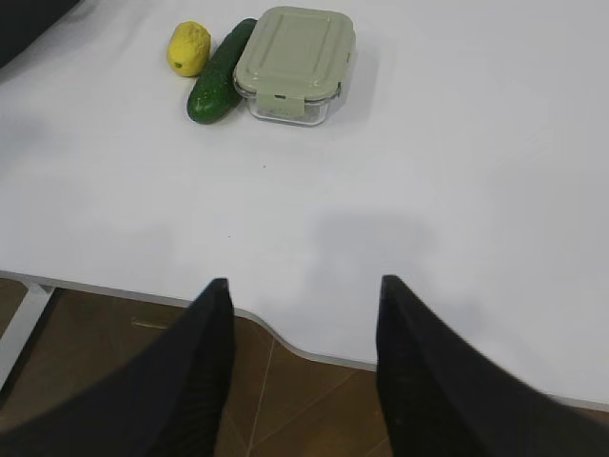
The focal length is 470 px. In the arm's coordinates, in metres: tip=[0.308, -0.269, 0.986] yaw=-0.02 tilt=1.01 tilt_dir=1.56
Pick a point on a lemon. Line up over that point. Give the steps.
Lemon: pixel (189, 47)
Going straight down, the gripper lands at: (299, 439)
Error right in the picture ~ -0.113 m
Error up in the picture ~ 0.377 m
Picture right, in the arm's axes = (cos(yaw), sin(yaw)) = (cos(-0.02), sin(-0.02)) = (1.000, -0.020)
Picture up, in the arm's axes = (-sin(yaw), cos(yaw)) = (0.020, 1.000)
Move = error right * picture right + error up * picture up = -0.113 * (1.000, -0.020) + 0.377 * (0.020, 1.000) = (-0.105, 0.379) m
Goal = tip + move = (0.308, -0.269) + (-0.105, 0.379) = (0.203, 0.110) m
Distance to move = sqrt((-0.105)**2 + 0.379**2) = 0.393 m
Lined up to begin with (within 0.02 m)? 0.393 >= 0.02, so no
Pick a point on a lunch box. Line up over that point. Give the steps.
Lunch box: pixel (293, 62)
Going straight down, the gripper lands at: (299, 439)
Error right in the picture ~ -0.002 m
Error up in the picture ~ 0.321 m
Picture right, in the arm's axes = (cos(yaw), sin(yaw)) = (cos(-0.02), sin(-0.02)) = (1.000, -0.020)
Picture up, in the arm's axes = (-sin(yaw), cos(yaw)) = (0.020, 1.000)
Move = error right * picture right + error up * picture up = -0.002 * (1.000, -0.020) + 0.321 * (0.020, 1.000) = (0.004, 0.321) m
Goal = tip + move = (0.308, -0.269) + (0.004, 0.321) = (0.312, 0.052) m
Distance to move = sqrt(0.004**2 + 0.321**2) = 0.321 m
Lined up to begin with (within 0.02 m)? 0.321 >= 0.02, so no
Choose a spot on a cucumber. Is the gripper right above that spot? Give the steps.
Cucumber: pixel (218, 84)
Going straight down, the gripper lands at: (299, 439)
Error right in the picture ~ -0.078 m
Error up in the picture ~ 0.320 m
Picture right, in the arm's axes = (cos(yaw), sin(yaw)) = (cos(-0.02), sin(-0.02)) = (1.000, -0.020)
Picture up, in the arm's axes = (-sin(yaw), cos(yaw)) = (0.020, 1.000)
Move = error right * picture right + error up * picture up = -0.078 * (1.000, -0.020) + 0.320 * (0.020, 1.000) = (-0.072, 0.322) m
Goal = tip + move = (0.308, -0.269) + (-0.072, 0.322) = (0.236, 0.053) m
Distance to move = sqrt((-0.072)**2 + 0.322**2) = 0.330 m
Lined up (within 0.02 m)? 0.330 >= 0.02, so no
